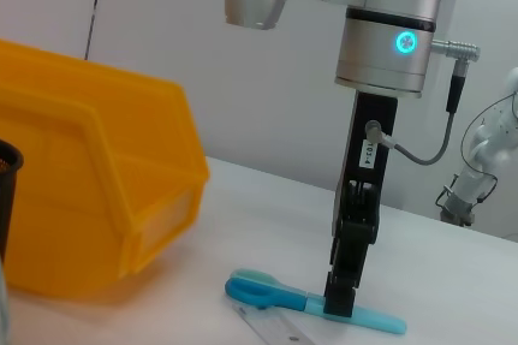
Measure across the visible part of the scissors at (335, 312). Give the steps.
True span ≈ 12.3 cm
Edge pixels: (227, 280), (404, 334)
Span in pixels = √((404 − 227)² + (334 − 280)²) = 185 px
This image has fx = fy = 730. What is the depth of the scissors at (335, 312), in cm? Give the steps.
Distance from the camera = focal length × true span ÷ span in pixels = 730 × 12.3 ÷ 185 = 48.5 cm
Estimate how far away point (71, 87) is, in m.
0.54
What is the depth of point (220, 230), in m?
0.61
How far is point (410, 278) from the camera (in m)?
0.59
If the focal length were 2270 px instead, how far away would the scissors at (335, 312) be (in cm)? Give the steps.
Distance from the camera = focal length × true span ÷ span in pixels = 2270 × 12.3 ÷ 185 = 150.9 cm
